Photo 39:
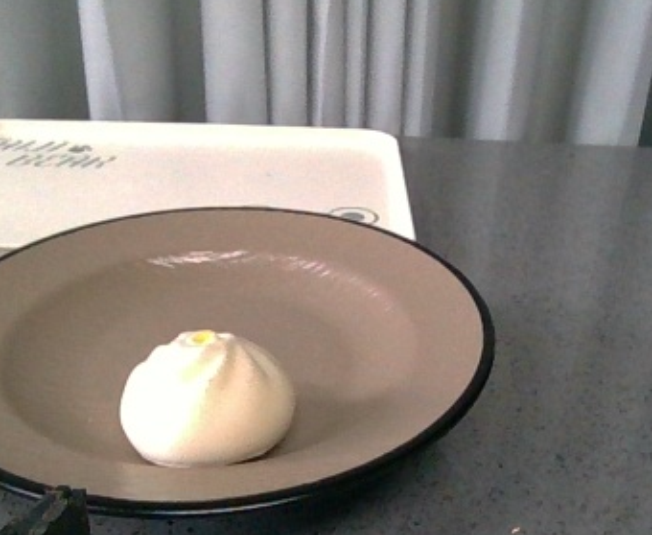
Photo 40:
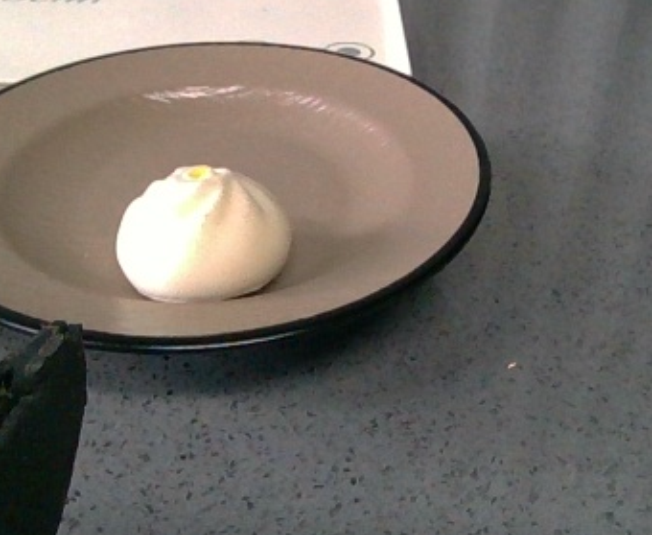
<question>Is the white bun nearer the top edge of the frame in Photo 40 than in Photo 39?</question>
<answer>yes</answer>
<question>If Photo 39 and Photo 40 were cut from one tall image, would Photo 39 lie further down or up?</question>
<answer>up</answer>
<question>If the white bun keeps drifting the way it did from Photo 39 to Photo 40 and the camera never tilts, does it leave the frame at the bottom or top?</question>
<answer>top</answer>
